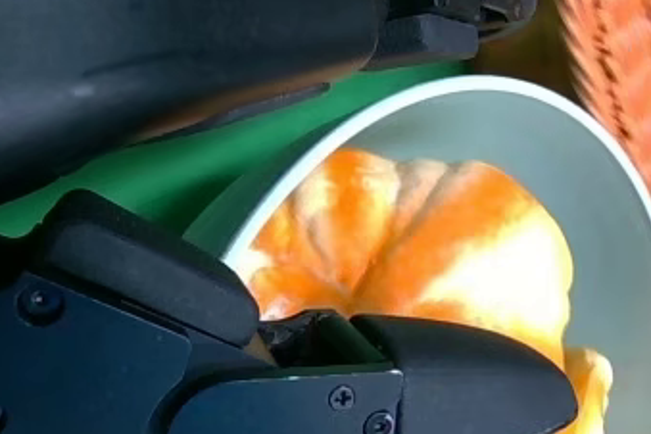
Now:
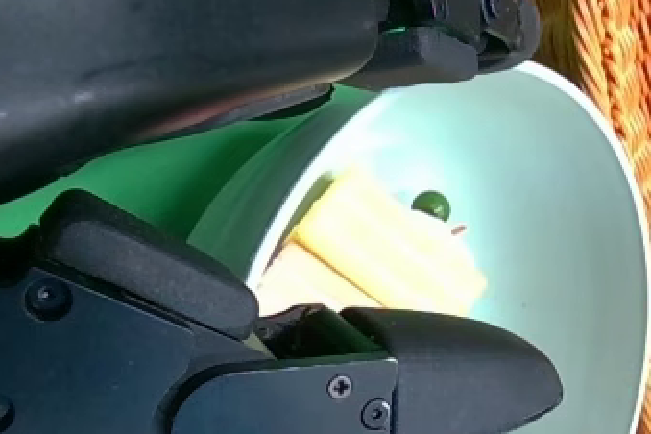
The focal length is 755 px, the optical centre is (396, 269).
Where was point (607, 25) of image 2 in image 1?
[601, 17]
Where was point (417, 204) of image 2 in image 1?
moved
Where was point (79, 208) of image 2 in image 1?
on the gripper
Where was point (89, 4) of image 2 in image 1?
on the gripper
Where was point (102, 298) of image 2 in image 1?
on the gripper
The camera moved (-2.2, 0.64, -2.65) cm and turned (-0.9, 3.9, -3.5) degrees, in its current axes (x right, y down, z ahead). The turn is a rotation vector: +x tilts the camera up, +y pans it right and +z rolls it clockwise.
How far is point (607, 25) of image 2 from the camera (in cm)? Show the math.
Same point in image 1: (601, 17)
Lens distortion: small
Without the rotation = (601, 17) rotated by (0.9, -3.9, 3.5) degrees = (563, 19)
Parallax in x = 563 − 607 = -44 px
Pixels from centre = 563 − 396 = 167 px
Depth = (focal length × move right − pixels from centre × move ahead) ÷ parallax = (755 × (-2.2) − 167 × (-2.65)) ÷ (-44) = (-1661 − (-442.55)) ÷ (-44) = -1218.45 ÷ (-44) = 27.7 cm
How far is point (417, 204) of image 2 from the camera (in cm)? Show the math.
Same point in image 1: it moved, so can't triangulate
Depth by eye ≈ 27.7 cm
